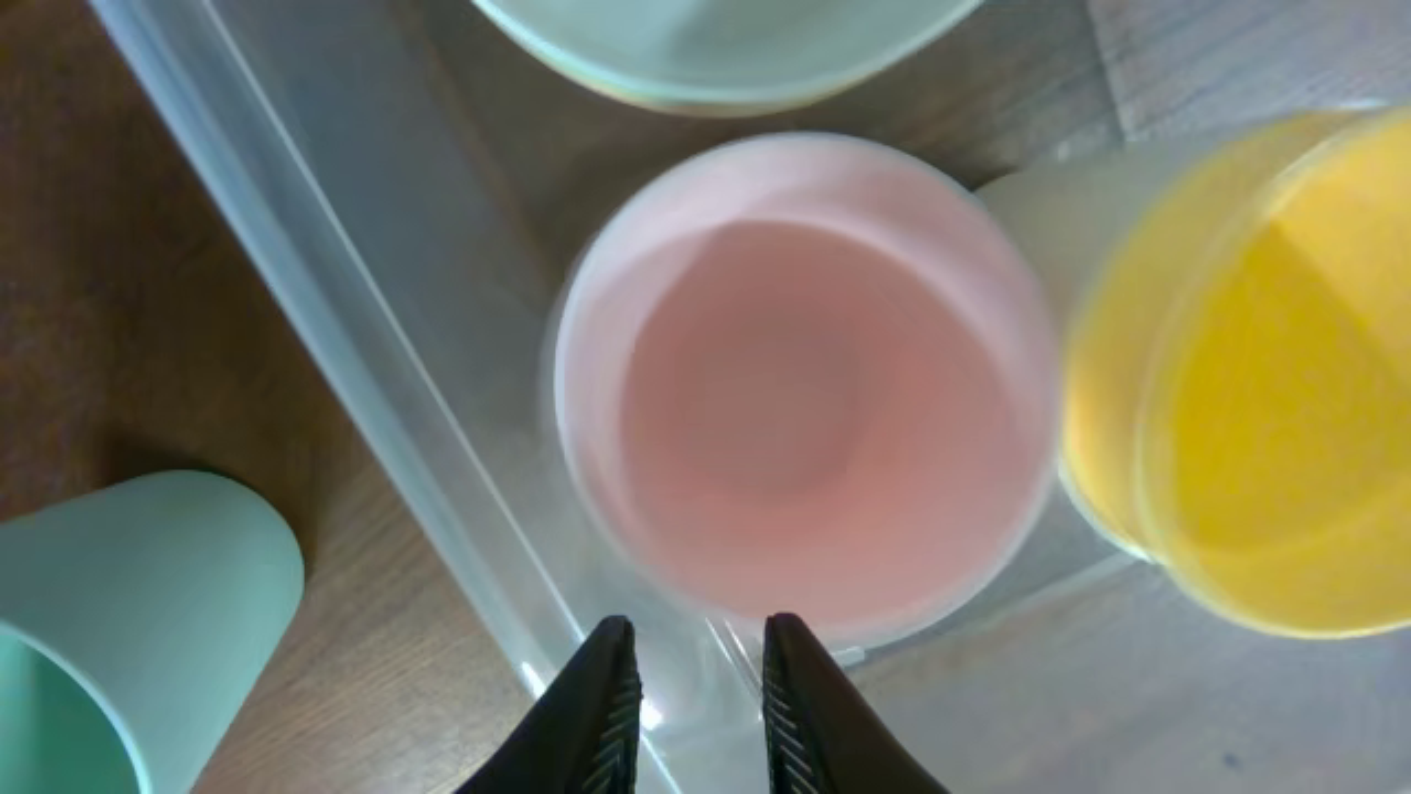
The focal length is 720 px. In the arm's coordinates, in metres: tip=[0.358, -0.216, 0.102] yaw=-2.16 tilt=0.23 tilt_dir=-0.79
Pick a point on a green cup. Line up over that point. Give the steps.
Green cup: at (155, 565)
Where the gripper would land: (696, 568)
Gap right in the image ≈ -0.114 m
Gap up in the image ≈ -0.016 m
Image right, in the arm's axes = (cos(yaw), sin(yaw)) = (cos(-2.16), sin(-2.16)) = (-0.556, -0.831)
Image up, in the arm's axes = (-sin(yaw), cos(yaw)) = (0.831, -0.556)
Move = gap right * image right + gap up * image up = -0.114 * (-0.556, -0.831) + (-0.016) * (0.831, -0.556) = (0.050, 0.104) m
New position = tip + move = (0.358, -0.216) + (0.050, 0.104) = (0.408, -0.112) m
Distance to move = sqrt(0.050^2 + 0.104^2) = 0.115 m
Lined up before the move (within 0.02 m)? 0.115 >= 0.02, so no
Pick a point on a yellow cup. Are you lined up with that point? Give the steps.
Yellow cup: at (1193, 301)
Where the gripper would land: (696, 568)
Gap right in the image ≈ 0.063 m
Gap up in the image ≈ 0.047 m
Image right, in the arm's axes = (cos(yaw), sin(yaw)) = (cos(-2.16), sin(-2.16)) = (-0.556, -0.831)
Image up, in the arm's axes = (-sin(yaw), cos(yaw)) = (0.831, -0.556)
Move = gap right * image right + gap up * image up = 0.063 * (-0.556, -0.831) + 0.047 * (0.831, -0.556) = (0.004, -0.078) m
New position = tip + move = (0.358, -0.216) + (0.004, -0.078) = (0.362, -0.294) m
Distance to move = sqrt(0.004^2 + (-0.078)^2) = 0.078 m
Lined up (within 0.02 m)? 0.078 >= 0.02, so no
